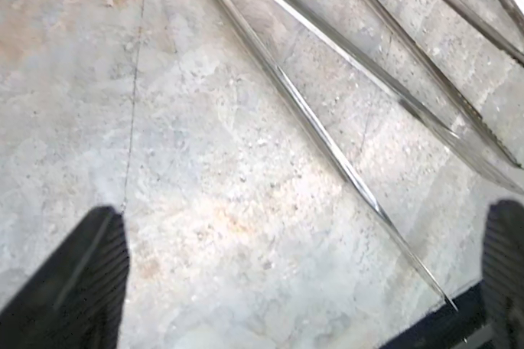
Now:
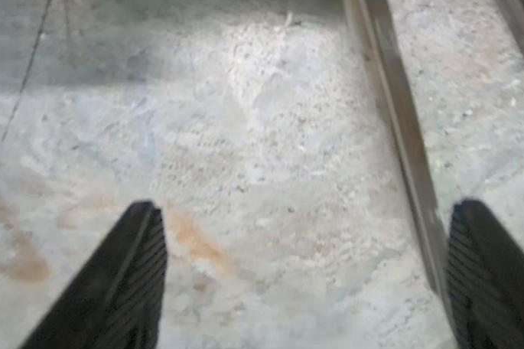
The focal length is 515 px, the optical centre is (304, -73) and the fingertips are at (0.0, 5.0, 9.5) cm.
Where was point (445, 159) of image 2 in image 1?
[338, 128]
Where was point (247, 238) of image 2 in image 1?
[256, 212]
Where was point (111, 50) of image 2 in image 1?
[163, 120]
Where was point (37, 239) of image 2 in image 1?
[150, 244]
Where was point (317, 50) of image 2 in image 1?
[252, 89]
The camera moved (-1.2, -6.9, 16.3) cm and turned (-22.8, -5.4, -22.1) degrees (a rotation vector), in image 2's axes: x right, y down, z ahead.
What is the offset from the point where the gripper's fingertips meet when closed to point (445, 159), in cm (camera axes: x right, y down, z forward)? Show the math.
In image 1: (338, 128)
Lens distortion: small
Without the rotation = (338, 128) rotated by (22.8, 5.4, 22.1) degrees = (347, -74)
Shift in y = -74 - 159 = -233 px
Pixels from centre = -74 - (-73) = -1 px
Depth = (focal length * move down - pixels from centre * move ahead) / shift = (515 * (-6.9) - (-1) * 16.3) / (-233) = (-3553.5 - (-16.3)) / (-233) = -3537.2 / (-233) = 15.2 cm
Right of the camera ≈ 4.2 cm
Down from the camera ≈ 6.4 cm
Offset = (right, down, depth) - fingertips = (4.2, 6.4, 15.2) - (0.0, 5.0, 9.5) = (4.2, 1.4, 5.7) cm
Would the fingertips close on that exact spot? no
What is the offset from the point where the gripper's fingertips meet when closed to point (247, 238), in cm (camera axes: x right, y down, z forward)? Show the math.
In image 1: (256, 212)
Lens distortion: small
Without the rotation = (256, 212) rotated by (22.8, 5.4, 22.1) degrees = (252, -39)
Shift in y = -39 - 238 = -277 px
Pixels from centre = -39 - (-73) = 34 px
Depth = (focal length * move down - pixels from centre * move ahead) / shift = (515 * (-6.9) - 34 * 16.3) / (-277) = (-3553.5 - 554.2) / (-277) = -4107.7 / (-277) = 14.8 cm
Right of the camera ≈ -1.6 cm
Down from the camera ≈ 8.4 cm
Offset = (right, down, depth) - fingertips = (-1.6, 8.4, 14.8) - (0.0, 5.0, 9.5) = (-1.6, 3.4, 5.3) cm
Would the fingertips close on that exact spot? no
